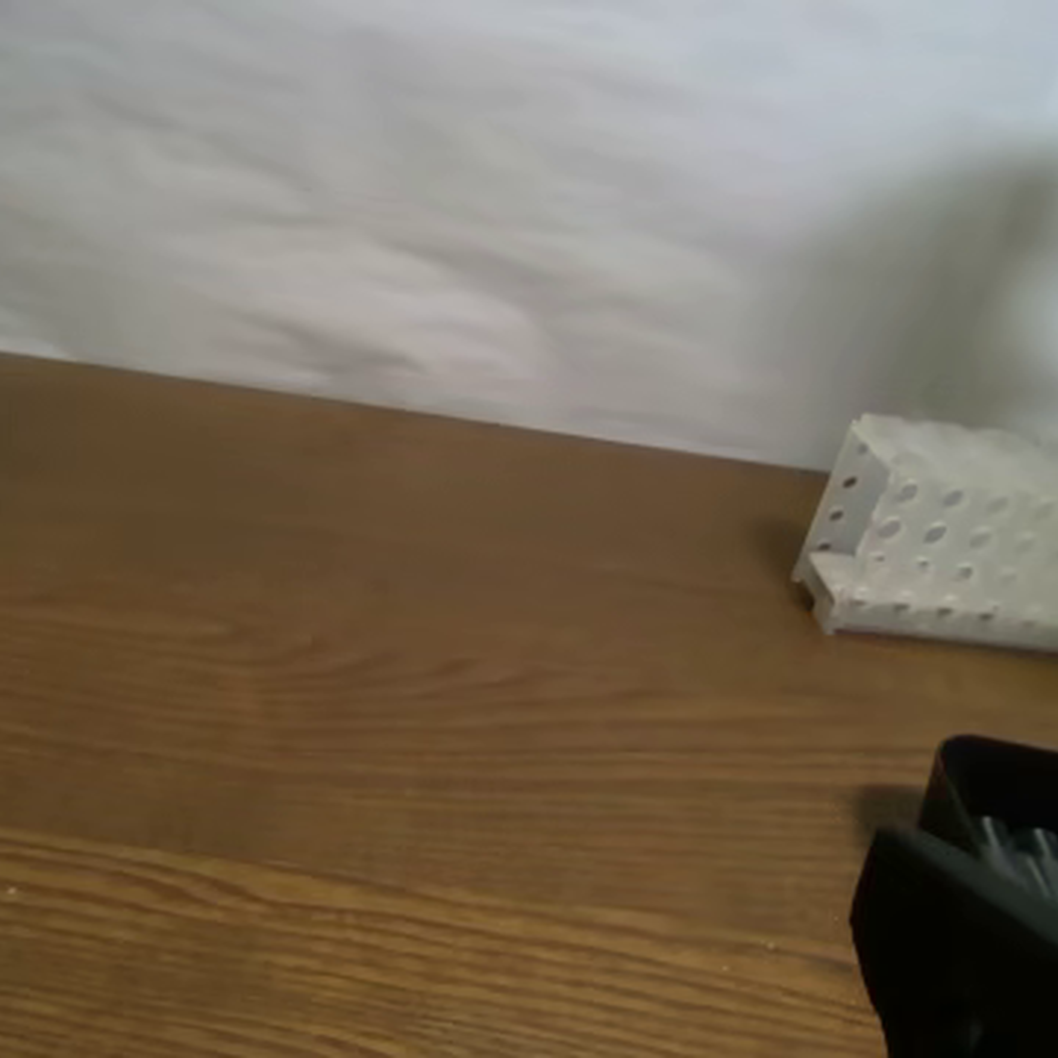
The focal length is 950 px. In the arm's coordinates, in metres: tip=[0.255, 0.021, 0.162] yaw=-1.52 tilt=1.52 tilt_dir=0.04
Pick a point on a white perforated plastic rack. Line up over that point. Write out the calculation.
White perforated plastic rack: pixel (1021, 536)
Where the gripper would land: below the picture
Offset right in the picture ≈ 0.299 m
Offset up in the picture ≈ 0.320 m
Picture right, in the arm's axes = (cos(yaw), sin(yaw)) = (cos(-1.52), sin(-1.52)) = (0.051, -0.999)
Picture up, in the arm's axes = (-sin(yaw), cos(yaw)) = (0.999, 0.051)
Move = offset right * picture right + offset up * picture up = 0.299 * (0.051, -0.999) + 0.320 * (0.999, 0.051) = (0.335, -0.282) m
New position = tip + move = (0.255, 0.021) + (0.335, -0.282) = (0.590, -0.261) m
Distance to move = sqrt(0.335^2 + (-0.282)^2) = 0.438 m
Already lined up (within 0.02 m)? 0.438 >= 0.02, so no
